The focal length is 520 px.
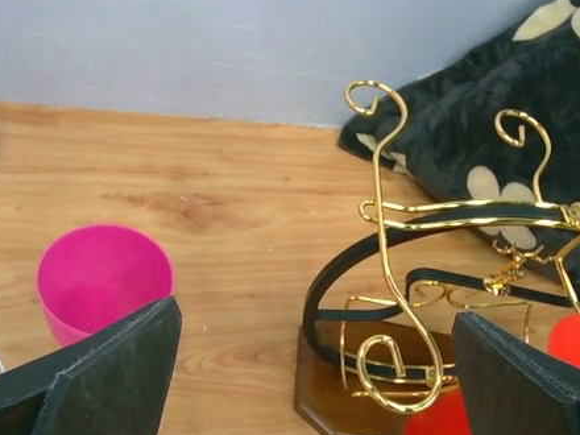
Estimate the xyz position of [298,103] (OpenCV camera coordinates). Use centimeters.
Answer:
(1.2, -15.1, 70.1)

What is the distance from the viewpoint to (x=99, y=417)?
98mm

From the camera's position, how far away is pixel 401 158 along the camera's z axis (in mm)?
702

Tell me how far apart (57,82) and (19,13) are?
85mm

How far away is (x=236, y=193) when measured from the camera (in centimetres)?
62.6

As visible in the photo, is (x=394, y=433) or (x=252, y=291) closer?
(x=394, y=433)

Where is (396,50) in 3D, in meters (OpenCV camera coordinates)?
(0.135, -0.211, 0.662)

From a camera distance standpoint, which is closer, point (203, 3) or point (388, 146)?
point (203, 3)

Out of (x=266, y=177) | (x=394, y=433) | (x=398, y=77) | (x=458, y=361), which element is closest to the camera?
(x=458, y=361)

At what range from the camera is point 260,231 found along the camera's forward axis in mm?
602

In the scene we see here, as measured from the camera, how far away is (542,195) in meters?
0.571

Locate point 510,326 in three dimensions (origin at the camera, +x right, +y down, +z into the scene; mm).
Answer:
(280, 138, 630)

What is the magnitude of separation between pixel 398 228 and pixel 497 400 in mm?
226

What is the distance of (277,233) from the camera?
606 millimetres

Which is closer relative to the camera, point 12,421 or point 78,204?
point 12,421

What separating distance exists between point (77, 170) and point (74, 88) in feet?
0.331

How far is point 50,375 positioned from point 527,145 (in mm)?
576

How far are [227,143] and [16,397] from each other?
0.605m

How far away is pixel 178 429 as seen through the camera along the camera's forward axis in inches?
17.53

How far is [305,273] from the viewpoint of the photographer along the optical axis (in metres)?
0.585

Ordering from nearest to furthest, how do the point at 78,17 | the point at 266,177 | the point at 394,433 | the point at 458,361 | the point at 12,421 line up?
the point at 12,421
the point at 458,361
the point at 394,433
the point at 78,17
the point at 266,177

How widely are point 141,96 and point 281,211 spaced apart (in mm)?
217

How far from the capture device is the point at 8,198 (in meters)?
0.532
